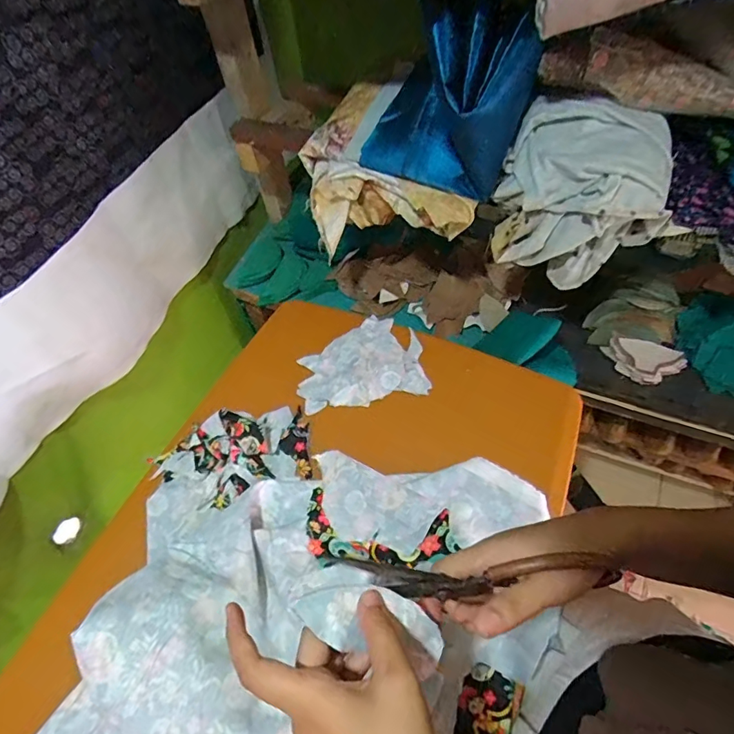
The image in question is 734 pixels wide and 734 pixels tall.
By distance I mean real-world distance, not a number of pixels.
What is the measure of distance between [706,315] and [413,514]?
0.599 m

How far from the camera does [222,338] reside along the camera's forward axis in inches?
42.14

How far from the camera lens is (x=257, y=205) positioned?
101.7cm

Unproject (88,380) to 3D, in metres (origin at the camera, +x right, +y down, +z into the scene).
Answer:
(-0.450, 0.021, 0.767)

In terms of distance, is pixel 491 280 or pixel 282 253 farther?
pixel 282 253

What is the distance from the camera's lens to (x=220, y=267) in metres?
1.001

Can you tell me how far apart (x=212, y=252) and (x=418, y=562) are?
2.355 feet

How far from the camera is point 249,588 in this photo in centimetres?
47.0

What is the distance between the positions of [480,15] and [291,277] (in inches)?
20.75

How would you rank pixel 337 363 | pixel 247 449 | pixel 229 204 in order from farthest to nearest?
pixel 229 204, pixel 337 363, pixel 247 449

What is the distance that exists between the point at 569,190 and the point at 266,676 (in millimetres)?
549

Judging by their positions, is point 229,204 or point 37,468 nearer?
point 37,468

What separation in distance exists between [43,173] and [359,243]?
1.640 ft

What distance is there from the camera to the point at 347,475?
1.835 ft

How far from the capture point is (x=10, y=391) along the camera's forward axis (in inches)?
25.49

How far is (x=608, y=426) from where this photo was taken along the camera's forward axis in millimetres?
898

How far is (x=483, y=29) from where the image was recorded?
19.69 inches

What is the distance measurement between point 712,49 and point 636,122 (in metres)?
0.087

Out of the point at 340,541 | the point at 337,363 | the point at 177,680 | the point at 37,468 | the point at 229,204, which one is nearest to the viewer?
the point at 177,680

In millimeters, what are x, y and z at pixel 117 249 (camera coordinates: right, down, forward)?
(-378, -178, 721)

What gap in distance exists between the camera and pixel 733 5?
0.426 metres

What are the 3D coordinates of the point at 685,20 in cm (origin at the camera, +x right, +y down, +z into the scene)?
(29.9, -32.6, 44.7)
